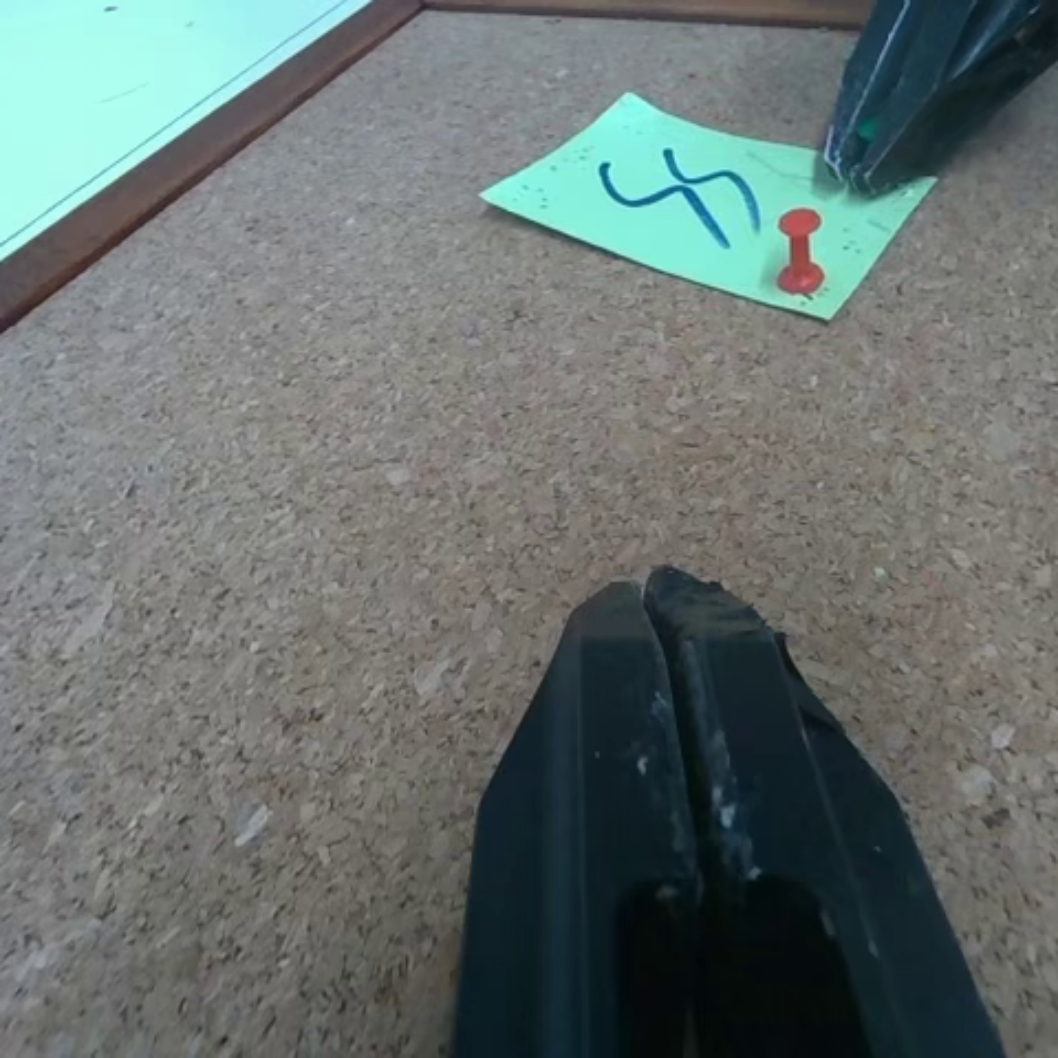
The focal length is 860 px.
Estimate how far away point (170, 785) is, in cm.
9.9
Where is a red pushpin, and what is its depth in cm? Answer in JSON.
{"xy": [801, 276], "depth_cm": 14.6}
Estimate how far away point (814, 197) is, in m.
0.165
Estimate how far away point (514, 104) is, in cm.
20.7
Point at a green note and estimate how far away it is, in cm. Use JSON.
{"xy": [713, 188], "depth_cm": 17.1}
